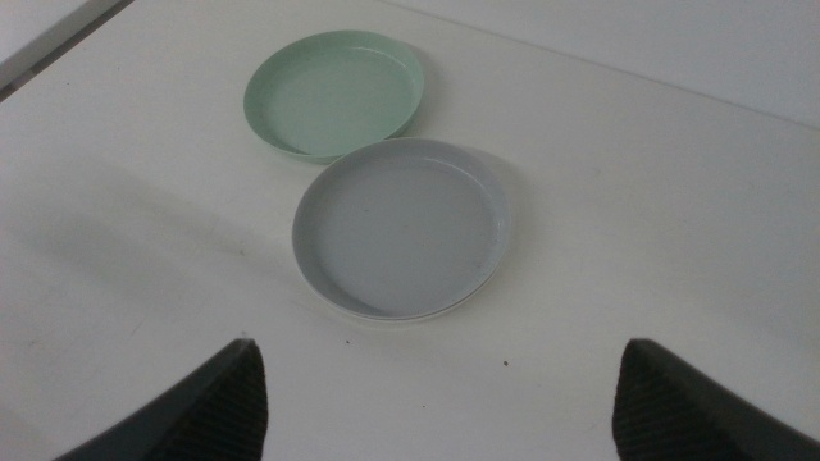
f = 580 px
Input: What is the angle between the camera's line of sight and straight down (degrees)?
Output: 34 deg
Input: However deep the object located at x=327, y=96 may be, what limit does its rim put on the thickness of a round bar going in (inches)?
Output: 6 inches
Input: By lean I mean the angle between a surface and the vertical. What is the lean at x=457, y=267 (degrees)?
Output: 89 deg
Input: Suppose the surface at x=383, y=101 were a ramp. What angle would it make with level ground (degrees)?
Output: 1 deg
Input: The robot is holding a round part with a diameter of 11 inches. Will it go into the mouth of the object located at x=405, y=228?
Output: no
